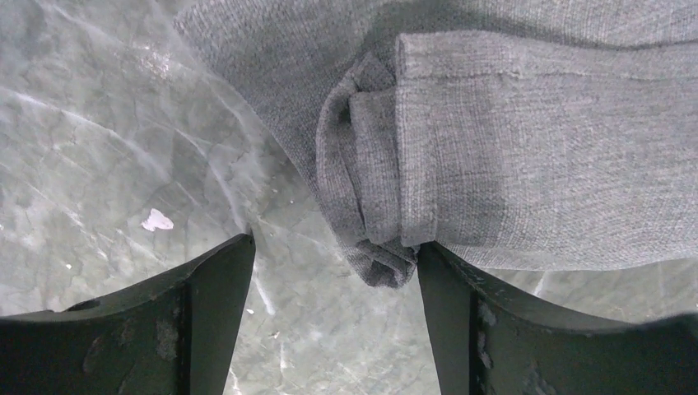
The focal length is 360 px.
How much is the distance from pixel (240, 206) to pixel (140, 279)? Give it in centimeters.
Somewhere around 6.6cm.
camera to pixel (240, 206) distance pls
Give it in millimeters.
It's 144mm away.
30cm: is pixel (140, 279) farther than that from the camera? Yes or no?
no
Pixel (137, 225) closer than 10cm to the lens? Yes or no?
no
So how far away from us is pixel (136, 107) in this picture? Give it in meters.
The depth is 0.123m.
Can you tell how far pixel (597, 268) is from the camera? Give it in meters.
Maybe 0.137m.
